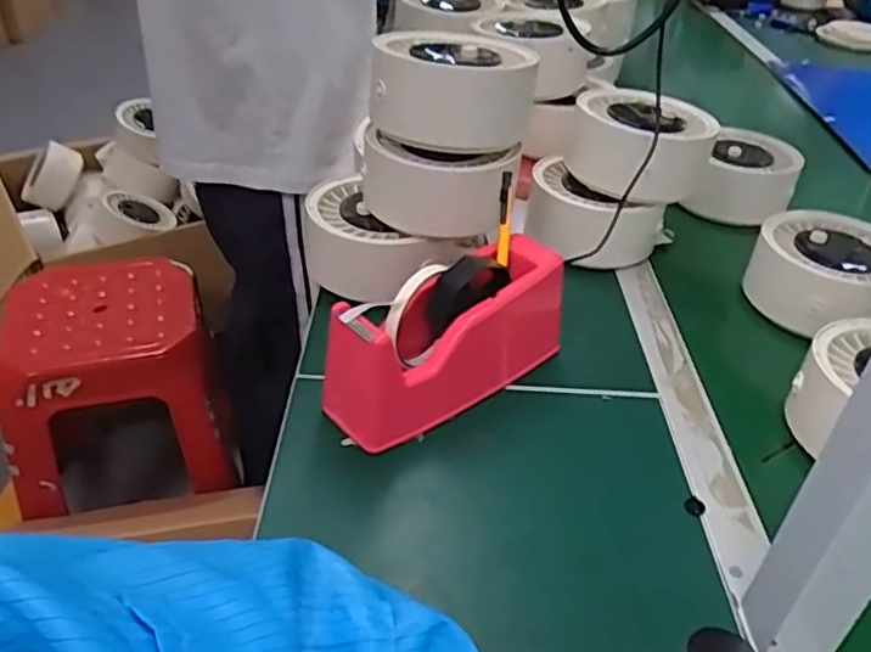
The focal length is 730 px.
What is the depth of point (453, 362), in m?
0.533
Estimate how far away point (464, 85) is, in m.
0.583
